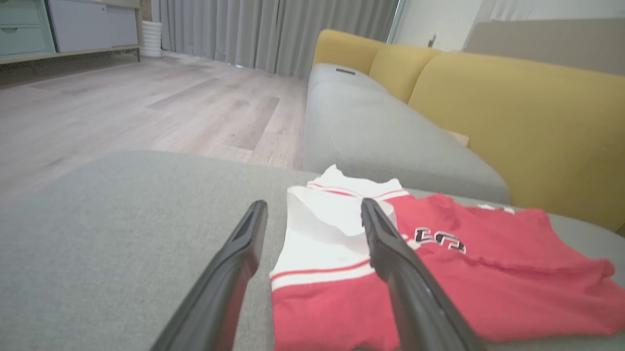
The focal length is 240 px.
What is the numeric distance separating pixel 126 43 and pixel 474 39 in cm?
283.7

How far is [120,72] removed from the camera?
1.905 metres

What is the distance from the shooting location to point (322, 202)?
24.5 cm

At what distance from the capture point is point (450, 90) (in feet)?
3.645

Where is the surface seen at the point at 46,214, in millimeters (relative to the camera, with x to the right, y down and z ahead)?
(-266, 28, 225)

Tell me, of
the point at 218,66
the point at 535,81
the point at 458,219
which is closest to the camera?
the point at 458,219

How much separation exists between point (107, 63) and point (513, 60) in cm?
296.4

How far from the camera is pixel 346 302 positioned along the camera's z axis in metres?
0.179

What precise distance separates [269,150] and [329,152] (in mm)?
707

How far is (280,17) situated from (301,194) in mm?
3621

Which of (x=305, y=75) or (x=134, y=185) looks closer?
(x=134, y=185)

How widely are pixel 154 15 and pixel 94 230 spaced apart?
3.914 m

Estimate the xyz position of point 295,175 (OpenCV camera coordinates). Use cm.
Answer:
(-2.7, -1.8, 38.8)

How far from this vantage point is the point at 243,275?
0.076 meters

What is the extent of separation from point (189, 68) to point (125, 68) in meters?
0.652

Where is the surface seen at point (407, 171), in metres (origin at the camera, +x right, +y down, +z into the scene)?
(0.239, -0.036, 0.601)

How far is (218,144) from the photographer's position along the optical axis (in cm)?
121.2

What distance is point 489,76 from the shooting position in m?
0.897

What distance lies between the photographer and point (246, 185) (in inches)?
12.86

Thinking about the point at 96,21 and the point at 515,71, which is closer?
the point at 515,71

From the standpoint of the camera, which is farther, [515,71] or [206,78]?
[206,78]

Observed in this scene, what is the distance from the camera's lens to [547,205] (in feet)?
2.027

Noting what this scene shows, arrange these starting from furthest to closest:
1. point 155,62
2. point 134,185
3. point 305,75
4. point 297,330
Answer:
point 305,75, point 155,62, point 134,185, point 297,330
